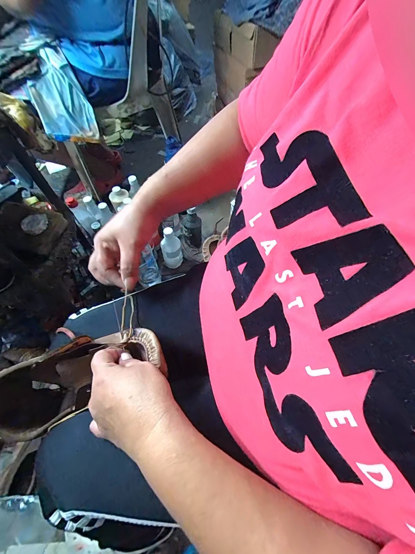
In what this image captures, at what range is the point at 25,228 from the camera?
0.54 metres

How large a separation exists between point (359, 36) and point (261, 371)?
0.22m

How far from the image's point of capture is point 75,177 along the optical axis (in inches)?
47.07

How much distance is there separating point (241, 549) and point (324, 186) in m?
0.24

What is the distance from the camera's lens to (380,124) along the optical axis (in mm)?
138

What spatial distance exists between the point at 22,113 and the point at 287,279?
0.57 metres

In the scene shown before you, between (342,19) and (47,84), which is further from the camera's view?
(47,84)

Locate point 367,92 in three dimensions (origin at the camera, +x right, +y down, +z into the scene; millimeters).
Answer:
(94, -109, 141)

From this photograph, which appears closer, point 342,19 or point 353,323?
point 353,323

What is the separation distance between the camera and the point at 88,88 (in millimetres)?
689

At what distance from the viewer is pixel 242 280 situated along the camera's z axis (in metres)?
0.20

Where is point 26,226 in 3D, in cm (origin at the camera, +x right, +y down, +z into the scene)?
(-40.6, -11.4, 53.6)

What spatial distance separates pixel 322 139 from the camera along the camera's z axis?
0.16 m

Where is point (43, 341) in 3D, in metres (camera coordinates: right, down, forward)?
(-0.507, 0.199, 0.738)

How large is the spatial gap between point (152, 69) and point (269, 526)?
1.10 metres

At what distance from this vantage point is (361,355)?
0.383 feet

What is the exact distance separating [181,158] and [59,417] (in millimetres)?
368

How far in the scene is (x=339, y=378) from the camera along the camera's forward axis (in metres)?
0.12

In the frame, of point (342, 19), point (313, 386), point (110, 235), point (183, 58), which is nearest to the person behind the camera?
point (313, 386)

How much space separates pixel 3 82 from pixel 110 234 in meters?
0.68

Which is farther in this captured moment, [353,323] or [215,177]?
[215,177]

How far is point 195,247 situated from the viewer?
0.94 m

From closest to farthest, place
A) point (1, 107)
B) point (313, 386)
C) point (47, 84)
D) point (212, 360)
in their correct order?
point (313, 386)
point (212, 360)
point (1, 107)
point (47, 84)
